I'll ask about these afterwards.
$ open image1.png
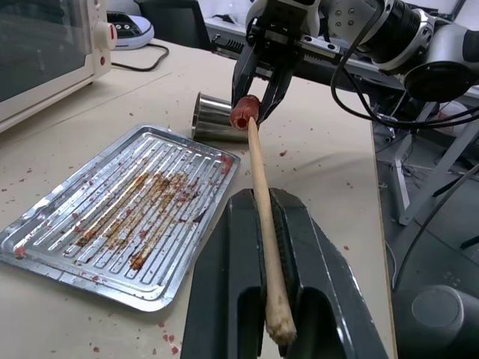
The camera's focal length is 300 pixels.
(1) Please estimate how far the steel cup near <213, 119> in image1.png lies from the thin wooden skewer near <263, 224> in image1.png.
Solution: The actual distance between the steel cup near <213, 119> in image1.png and the thin wooden skewer near <263, 224> in image1.png is close to 12 in.
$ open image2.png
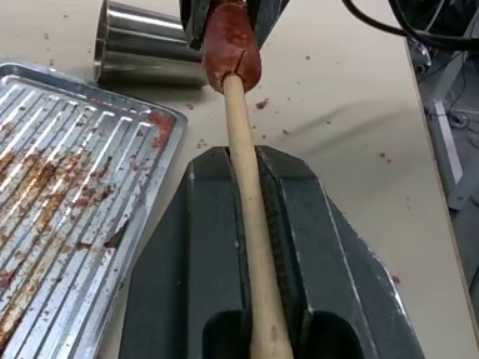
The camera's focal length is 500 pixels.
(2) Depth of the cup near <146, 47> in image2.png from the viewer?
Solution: The z-distance from the camera to the cup near <146, 47> in image2.png is 13 in.
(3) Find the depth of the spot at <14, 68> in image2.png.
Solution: The camera is separated from the spot at <14, 68> in image2.png by 13 in.
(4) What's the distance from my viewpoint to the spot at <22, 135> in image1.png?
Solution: Measured from the camera, the spot at <22, 135> in image1.png is 13 in away.
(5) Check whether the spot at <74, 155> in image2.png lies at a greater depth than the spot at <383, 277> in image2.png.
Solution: yes
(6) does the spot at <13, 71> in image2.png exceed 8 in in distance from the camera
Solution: yes
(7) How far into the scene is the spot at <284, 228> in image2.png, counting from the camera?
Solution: The spot at <284, 228> in image2.png has a depth from the camera of 3 in.
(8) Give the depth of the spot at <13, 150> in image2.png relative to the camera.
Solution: The spot at <13, 150> in image2.png is at a depth of 10 in.
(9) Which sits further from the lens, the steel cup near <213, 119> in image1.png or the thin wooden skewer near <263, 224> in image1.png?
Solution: Comparing how far the thin wooden skewer near <263, 224> in image1.png and the steel cup near <213, 119> in image1.png are from the camera, the farther is the steel cup.
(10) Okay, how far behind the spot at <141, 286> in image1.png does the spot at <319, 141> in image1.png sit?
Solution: Along the depth axis, the spot at <319, 141> in image1.png lies beyond the spot at <141, 286> in image1.png by 9 in.
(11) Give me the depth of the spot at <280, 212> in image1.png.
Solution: The camera sees the spot at <280, 212> in image1.png at a depth of 3 in.
